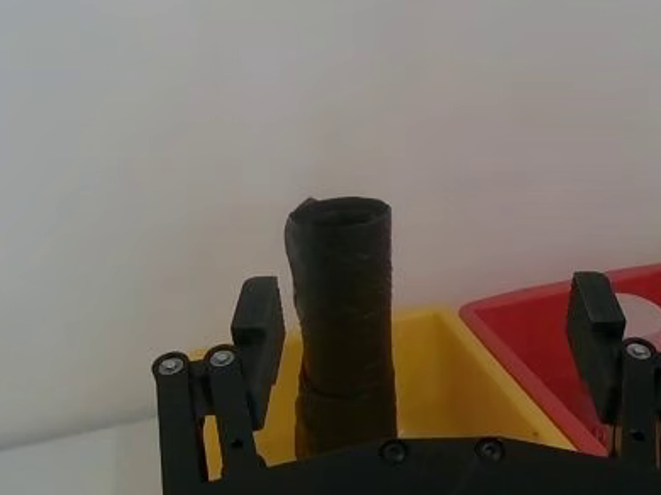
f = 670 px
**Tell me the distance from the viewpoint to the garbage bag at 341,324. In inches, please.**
11.6 in

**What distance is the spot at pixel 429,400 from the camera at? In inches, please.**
18.1 in

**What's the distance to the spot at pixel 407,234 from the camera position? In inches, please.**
17.5 in

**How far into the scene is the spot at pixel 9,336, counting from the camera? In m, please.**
0.428 m

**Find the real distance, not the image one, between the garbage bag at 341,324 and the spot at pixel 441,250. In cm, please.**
18.0 cm

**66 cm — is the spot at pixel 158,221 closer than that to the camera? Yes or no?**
yes

